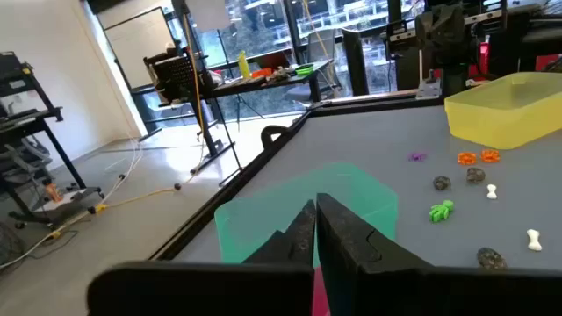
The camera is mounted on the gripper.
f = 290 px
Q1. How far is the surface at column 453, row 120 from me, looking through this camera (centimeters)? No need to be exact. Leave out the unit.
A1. 50

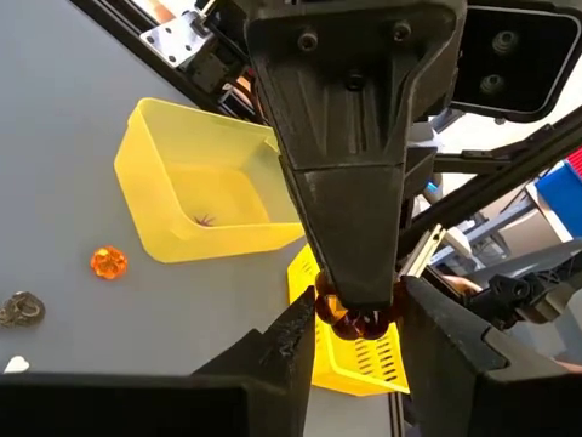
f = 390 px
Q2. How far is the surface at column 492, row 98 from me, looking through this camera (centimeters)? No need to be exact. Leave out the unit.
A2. 15

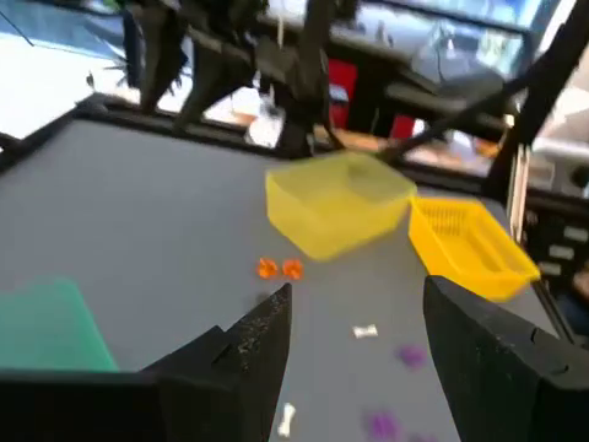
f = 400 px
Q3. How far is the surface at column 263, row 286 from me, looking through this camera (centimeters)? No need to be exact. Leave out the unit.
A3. 44

